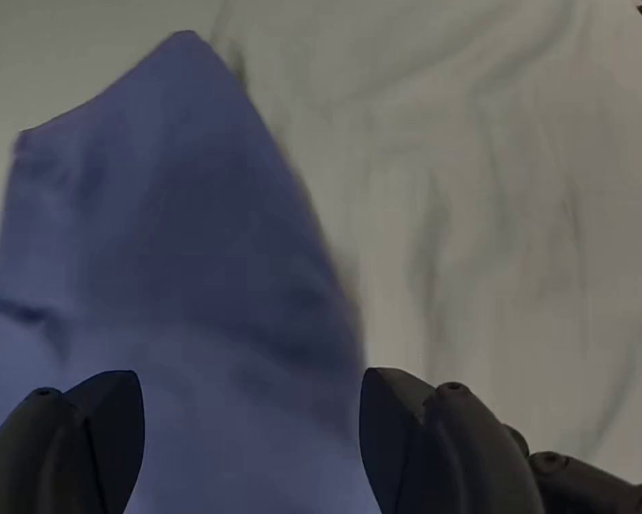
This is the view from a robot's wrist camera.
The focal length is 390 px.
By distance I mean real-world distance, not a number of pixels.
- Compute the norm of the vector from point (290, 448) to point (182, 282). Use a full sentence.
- The segment joining point (290, 448) and point (182, 282) has a length of 9.1 centimetres.
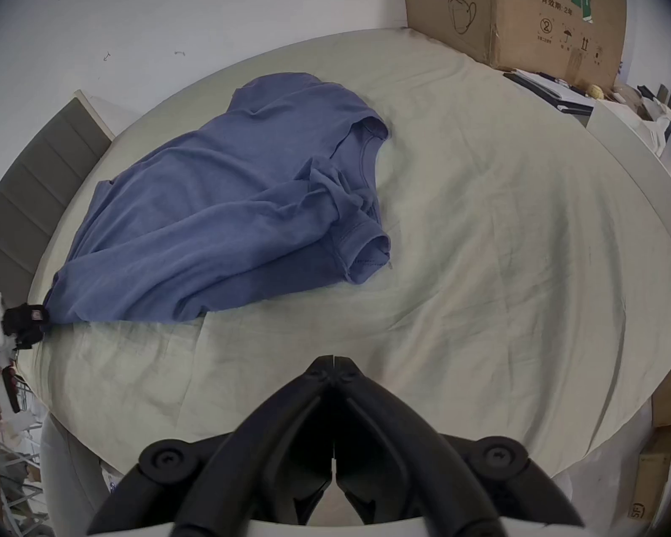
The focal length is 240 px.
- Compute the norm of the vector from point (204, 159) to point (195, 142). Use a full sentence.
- The segment joining point (204, 159) and point (195, 142) has a length of 6.7 centimetres.
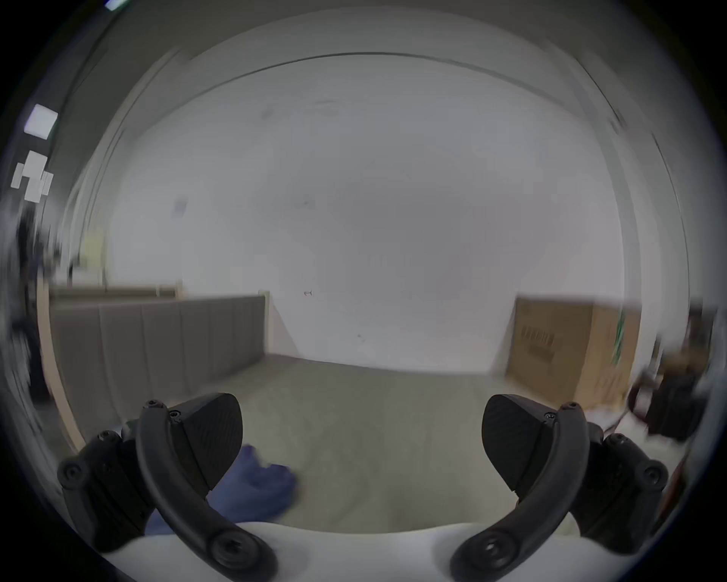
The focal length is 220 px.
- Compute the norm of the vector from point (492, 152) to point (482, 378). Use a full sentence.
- The segment joining point (492, 152) and point (482, 378) has a length of 143.0 centimetres.
